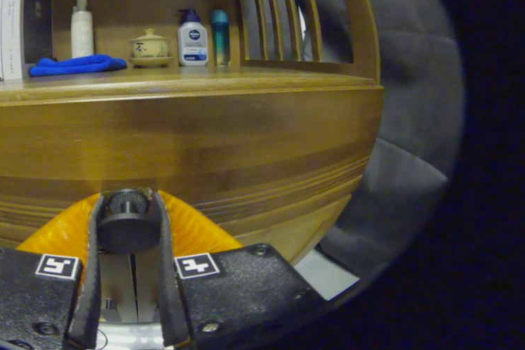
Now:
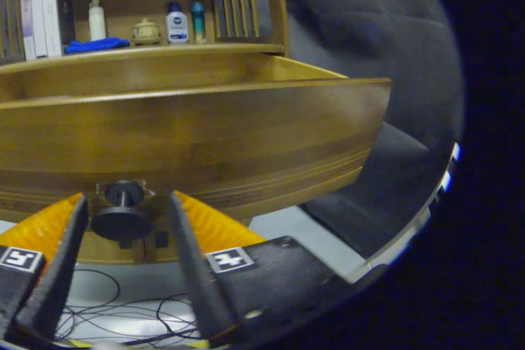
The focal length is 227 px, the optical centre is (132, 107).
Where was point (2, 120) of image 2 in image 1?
moved
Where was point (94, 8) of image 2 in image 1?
[79, 13]
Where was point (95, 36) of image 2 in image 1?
[78, 53]
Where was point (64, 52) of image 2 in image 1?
[28, 74]
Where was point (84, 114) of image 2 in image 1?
moved
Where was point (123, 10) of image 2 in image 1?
[120, 18]
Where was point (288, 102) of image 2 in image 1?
moved
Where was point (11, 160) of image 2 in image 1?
moved
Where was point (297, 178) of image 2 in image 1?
moved
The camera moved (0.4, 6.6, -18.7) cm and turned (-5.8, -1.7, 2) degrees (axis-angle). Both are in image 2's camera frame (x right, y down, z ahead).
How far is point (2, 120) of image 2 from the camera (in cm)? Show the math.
Same point in image 1: it moved, so can't triangulate
Estimated depth ≈ 13.7 cm
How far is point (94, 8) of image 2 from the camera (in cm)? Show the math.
Same point in image 1: (79, 13)
Lens distortion: too large to triangulate
Estimated depth ≈ 56.8 cm
